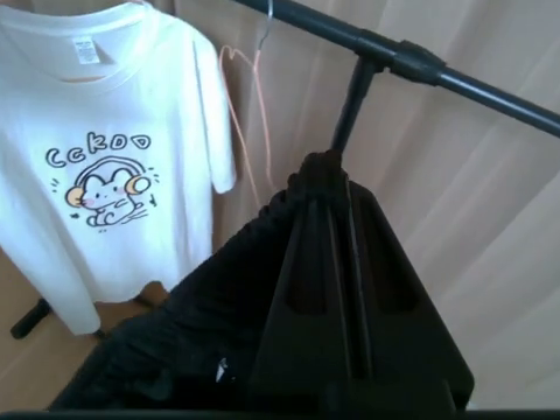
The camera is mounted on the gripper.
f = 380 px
(1) Is pixel column 445, row 86 nearer than 23 in to the camera or not? (yes/no)
Solution: yes
(2) Which one is farther, camera-wise: pixel column 410, row 235 or pixel column 130, row 30? Tell me briefly.
Solution: The more distant is pixel column 410, row 235.
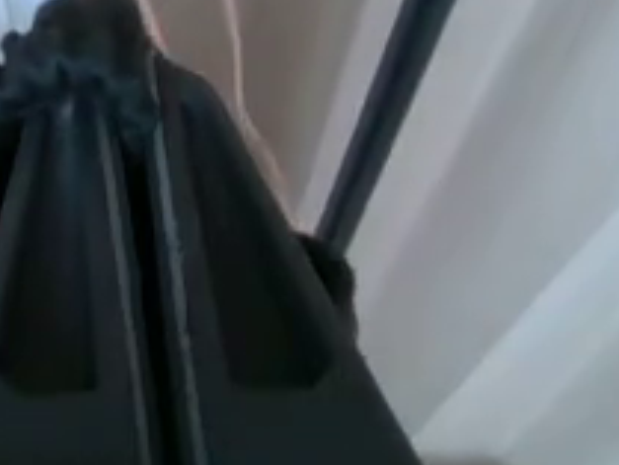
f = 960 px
(3) Is pixel column 436, row 259 nearer than 62 in to the camera or not? (yes/no)
Solution: yes
